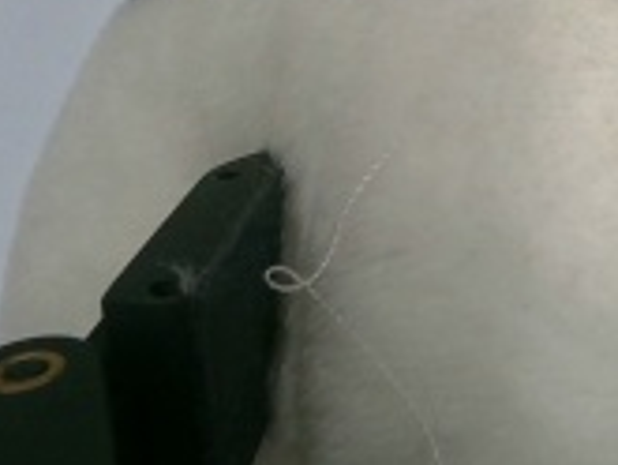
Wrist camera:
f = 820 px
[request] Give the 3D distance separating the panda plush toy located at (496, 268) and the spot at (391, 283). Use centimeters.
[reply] About 1.1 cm
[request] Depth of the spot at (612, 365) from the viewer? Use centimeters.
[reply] About 7.9 cm
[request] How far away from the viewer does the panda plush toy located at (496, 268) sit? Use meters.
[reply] About 0.084 m
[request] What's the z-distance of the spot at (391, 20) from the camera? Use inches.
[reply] About 4.6 in
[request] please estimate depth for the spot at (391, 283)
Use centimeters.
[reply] About 8.8 cm
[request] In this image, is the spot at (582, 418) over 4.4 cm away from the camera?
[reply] Yep
